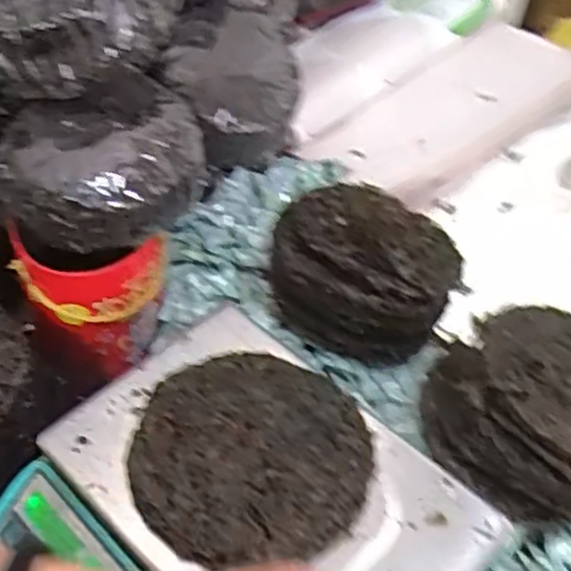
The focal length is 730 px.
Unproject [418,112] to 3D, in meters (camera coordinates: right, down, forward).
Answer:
(0.189, -0.249, 1.142)

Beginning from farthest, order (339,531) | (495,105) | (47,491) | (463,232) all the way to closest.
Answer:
(495,105) > (463,232) > (47,491) > (339,531)

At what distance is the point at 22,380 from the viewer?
26.76 inches

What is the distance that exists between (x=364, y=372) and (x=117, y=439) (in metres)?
0.300

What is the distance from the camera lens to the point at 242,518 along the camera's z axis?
551 millimetres

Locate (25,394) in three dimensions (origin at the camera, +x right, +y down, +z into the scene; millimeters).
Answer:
(-252, 105, 679)

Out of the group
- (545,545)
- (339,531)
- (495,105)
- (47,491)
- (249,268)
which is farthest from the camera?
(495,105)

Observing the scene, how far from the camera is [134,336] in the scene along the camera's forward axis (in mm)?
810

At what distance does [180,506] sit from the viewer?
55.6 cm

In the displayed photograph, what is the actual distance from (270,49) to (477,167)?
14.20 inches

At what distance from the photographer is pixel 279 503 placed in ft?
1.838

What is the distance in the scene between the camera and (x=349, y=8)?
4.105ft

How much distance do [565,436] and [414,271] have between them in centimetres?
21.1

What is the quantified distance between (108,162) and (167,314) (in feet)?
0.693

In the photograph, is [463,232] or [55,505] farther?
[463,232]

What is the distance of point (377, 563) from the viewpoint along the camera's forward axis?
0.551 meters

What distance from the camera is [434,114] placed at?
45.05 inches

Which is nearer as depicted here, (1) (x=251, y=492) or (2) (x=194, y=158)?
(1) (x=251, y=492)

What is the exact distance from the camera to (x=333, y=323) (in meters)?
0.755

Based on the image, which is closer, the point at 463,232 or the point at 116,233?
the point at 116,233

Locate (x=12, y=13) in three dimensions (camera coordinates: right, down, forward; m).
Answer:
(-0.248, -0.246, 0.665)

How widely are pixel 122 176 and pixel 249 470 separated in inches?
11.56

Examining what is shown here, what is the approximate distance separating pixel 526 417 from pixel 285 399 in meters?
0.198
